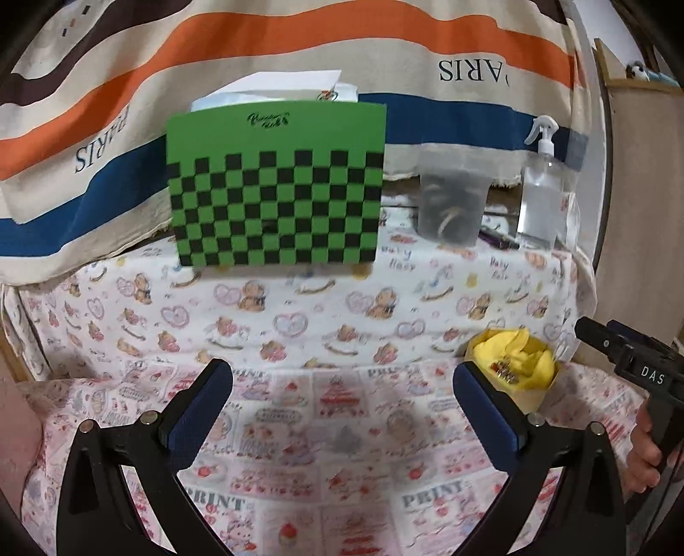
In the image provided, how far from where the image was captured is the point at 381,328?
28.7cm

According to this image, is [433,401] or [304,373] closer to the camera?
[433,401]

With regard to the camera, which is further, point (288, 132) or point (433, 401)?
point (433, 401)

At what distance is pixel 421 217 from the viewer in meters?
0.298

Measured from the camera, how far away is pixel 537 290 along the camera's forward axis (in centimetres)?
29.6

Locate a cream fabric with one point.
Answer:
(299,51)

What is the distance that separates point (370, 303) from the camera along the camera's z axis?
26.9 centimetres

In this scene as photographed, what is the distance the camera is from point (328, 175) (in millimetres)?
185

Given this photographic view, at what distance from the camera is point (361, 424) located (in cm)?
22.8

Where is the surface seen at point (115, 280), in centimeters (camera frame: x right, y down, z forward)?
(-25.8, -0.6, 21.9)

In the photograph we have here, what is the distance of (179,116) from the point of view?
0.143 metres

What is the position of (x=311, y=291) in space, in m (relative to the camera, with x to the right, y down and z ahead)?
(-0.029, 0.006, 0.256)

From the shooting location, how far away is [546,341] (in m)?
0.319

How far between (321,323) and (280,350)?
5.9cm

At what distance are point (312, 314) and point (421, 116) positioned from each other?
281 mm

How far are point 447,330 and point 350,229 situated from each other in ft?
0.607

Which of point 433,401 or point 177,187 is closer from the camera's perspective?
point 177,187

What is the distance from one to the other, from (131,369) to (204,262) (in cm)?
20.9
